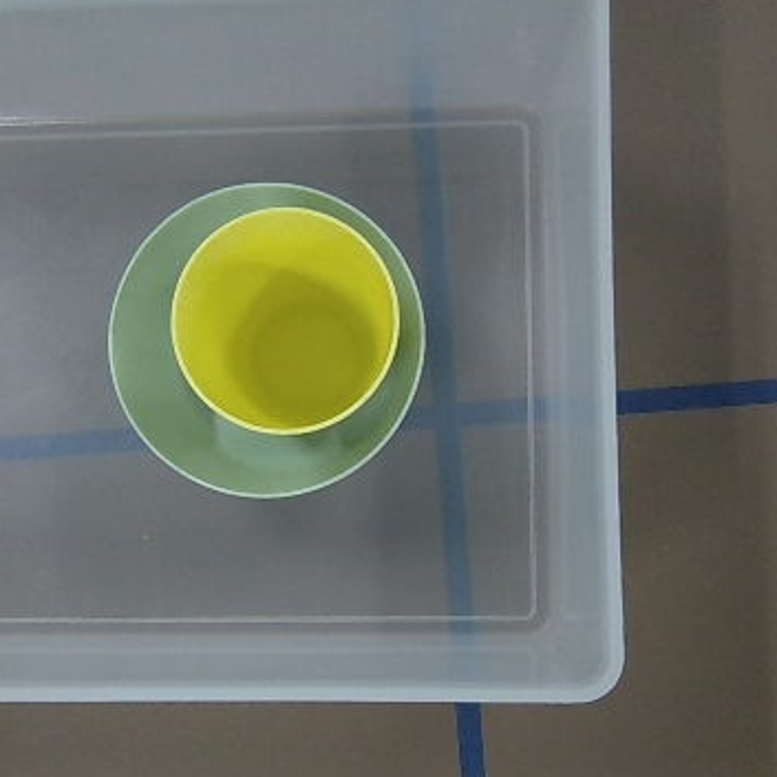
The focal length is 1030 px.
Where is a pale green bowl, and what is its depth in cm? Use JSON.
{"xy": [232, 460], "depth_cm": 39.6}
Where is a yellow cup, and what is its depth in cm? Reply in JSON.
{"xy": [283, 301], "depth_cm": 41.2}
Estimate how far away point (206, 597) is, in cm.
42.6
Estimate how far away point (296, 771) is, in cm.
42.1
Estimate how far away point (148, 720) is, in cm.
42.5
